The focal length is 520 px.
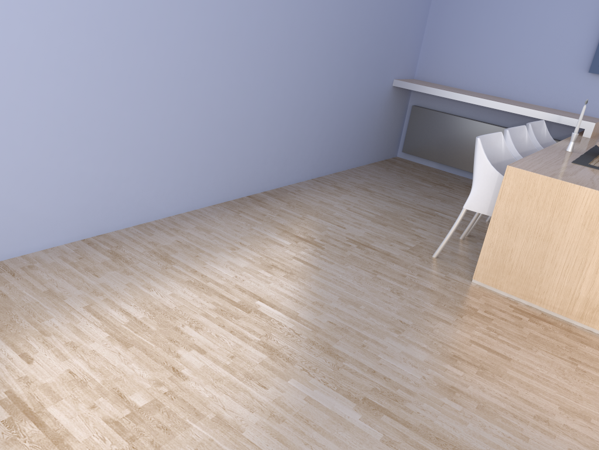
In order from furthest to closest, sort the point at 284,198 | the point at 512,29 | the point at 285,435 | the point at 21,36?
the point at 512,29, the point at 284,198, the point at 21,36, the point at 285,435

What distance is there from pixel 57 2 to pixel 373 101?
124 inches

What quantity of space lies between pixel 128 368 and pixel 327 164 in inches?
119

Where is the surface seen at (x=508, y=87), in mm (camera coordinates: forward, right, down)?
(4897, 1968, -1295)

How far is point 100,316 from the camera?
2.22m

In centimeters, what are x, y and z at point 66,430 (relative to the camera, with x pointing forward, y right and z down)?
(163, -73, 65)

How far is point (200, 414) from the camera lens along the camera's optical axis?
1.78 m

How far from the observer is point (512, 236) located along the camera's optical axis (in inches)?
113

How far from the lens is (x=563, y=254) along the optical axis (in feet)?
8.93

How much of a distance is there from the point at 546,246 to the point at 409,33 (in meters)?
2.99

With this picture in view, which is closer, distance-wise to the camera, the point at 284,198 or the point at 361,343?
the point at 361,343

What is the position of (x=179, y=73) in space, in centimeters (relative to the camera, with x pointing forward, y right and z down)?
(299, -69, -87)

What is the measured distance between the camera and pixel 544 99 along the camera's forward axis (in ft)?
15.5

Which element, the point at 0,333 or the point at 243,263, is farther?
the point at 243,263

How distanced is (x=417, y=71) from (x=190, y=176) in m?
3.10

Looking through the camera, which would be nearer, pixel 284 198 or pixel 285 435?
pixel 285 435

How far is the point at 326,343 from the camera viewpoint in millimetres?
2275

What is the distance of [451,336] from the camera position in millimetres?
2477

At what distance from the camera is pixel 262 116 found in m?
3.69

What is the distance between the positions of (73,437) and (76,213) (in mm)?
1434

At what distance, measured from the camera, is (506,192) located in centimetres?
283

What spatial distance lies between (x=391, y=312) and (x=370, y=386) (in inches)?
24.3

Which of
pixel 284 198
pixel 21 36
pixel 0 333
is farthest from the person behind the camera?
pixel 284 198
